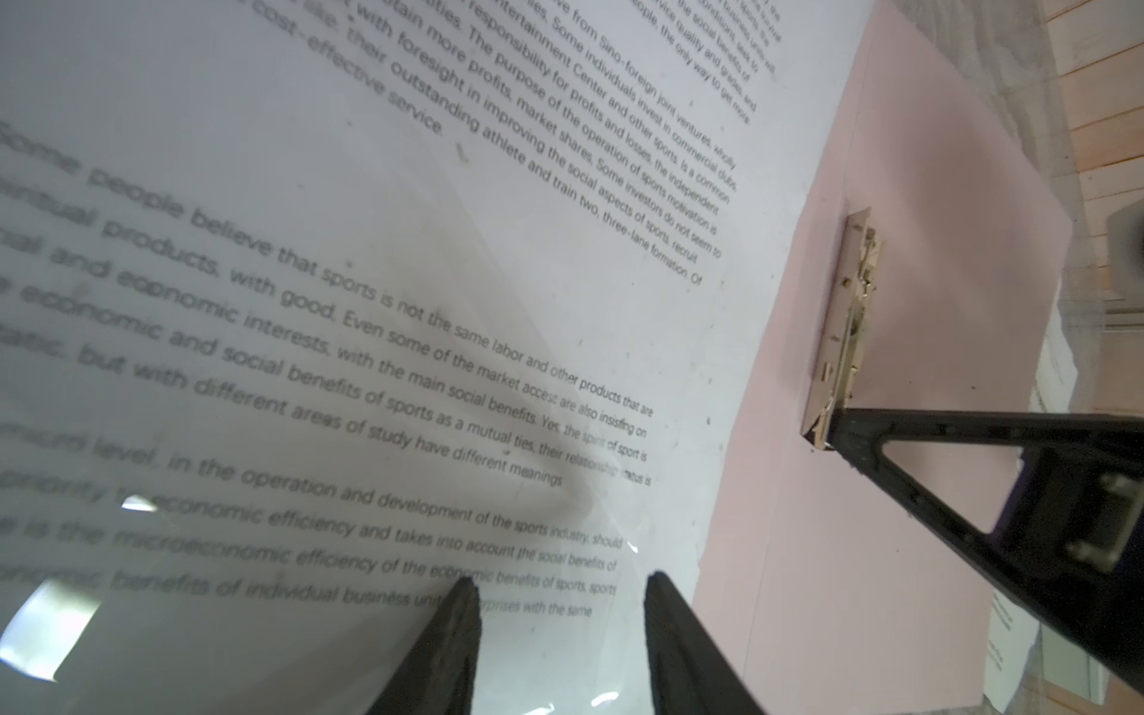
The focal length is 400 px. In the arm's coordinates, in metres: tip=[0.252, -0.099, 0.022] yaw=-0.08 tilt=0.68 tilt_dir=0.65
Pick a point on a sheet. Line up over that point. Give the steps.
Sheet: pixel (395, 249)
Going straight down, the gripper lands at: (531, 575)
Gap right in the picture ≈ -0.032 m
Gap up in the picture ≈ 0.075 m
Picture right, in the arm's axes = (cos(yaw), sin(yaw)) = (cos(-0.08), sin(-0.08)) = (0.997, -0.080)
Picture up, in the arm's axes = (-sin(yaw), cos(yaw)) = (0.080, 0.997)
Move = gap right × picture right + gap up × picture up = -0.032 × (0.997, -0.080) + 0.075 × (0.080, 0.997) = (-0.026, 0.077) m
New position = tip + move = (0.252, -0.099) + (-0.026, 0.077) = (0.226, -0.022) m
Distance to move = √((-0.026)² + 0.077²) = 0.081 m
Lined up before moving (within 0.02 m)? 0.081 ≥ 0.02, so no
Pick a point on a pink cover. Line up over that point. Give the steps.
Pink cover: pixel (840, 606)
Going straight down, the gripper lands at: (531, 575)
Gap right in the picture ≈ 0.160 m
Gap up in the picture ≈ -0.057 m
Picture right, in the arm's axes = (cos(yaw), sin(yaw)) = (cos(-0.08), sin(-0.08)) = (0.997, -0.080)
Picture up, in the arm's axes = (-sin(yaw), cos(yaw)) = (0.080, 0.997)
Move = gap right × picture right + gap up × picture up = 0.160 × (0.997, -0.080) + (-0.057) × (0.080, 0.997) = (0.155, -0.070) m
New position = tip + move = (0.252, -0.099) + (0.155, -0.070) = (0.407, -0.169) m
Distance to move = √(0.155² + (-0.070)²) = 0.170 m
Lined up before moving (within 0.02 m)? 0.170 ≥ 0.02, so no
